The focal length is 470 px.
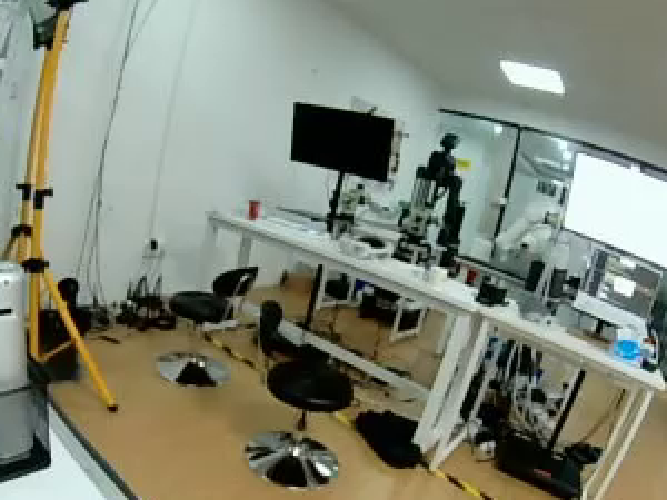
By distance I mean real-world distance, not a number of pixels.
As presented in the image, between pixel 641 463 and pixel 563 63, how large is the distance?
3.262 m

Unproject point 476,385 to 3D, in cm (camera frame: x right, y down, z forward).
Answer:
(79.5, 70.9, 239.7)

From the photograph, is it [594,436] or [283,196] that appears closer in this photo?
[594,436]

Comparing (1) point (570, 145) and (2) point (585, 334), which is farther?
(1) point (570, 145)

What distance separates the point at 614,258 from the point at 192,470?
1.922 meters

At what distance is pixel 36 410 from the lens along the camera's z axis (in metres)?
0.348

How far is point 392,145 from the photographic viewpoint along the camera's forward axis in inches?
93.93

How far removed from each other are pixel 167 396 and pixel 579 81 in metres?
4.355

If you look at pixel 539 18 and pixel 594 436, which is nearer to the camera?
pixel 594 436

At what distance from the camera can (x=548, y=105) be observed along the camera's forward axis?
4.957m

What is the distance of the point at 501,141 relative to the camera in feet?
17.556

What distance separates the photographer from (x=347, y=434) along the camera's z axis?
1.989 metres

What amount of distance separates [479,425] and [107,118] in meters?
2.673

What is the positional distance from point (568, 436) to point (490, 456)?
88.2 centimetres

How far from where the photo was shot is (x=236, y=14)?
3013mm

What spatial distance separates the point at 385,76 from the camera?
15.604 ft

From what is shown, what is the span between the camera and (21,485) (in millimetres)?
314

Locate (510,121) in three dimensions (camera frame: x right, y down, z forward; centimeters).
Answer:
(218.7, -164.2, 538.2)

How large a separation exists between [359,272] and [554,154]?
4.248 meters

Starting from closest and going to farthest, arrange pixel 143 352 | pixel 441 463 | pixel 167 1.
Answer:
pixel 441 463 → pixel 143 352 → pixel 167 1

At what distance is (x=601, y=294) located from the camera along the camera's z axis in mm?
1823

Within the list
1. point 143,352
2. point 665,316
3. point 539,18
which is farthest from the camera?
point 665,316

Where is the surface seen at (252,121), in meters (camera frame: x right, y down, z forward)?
(-0.584, -0.982, 3.406)
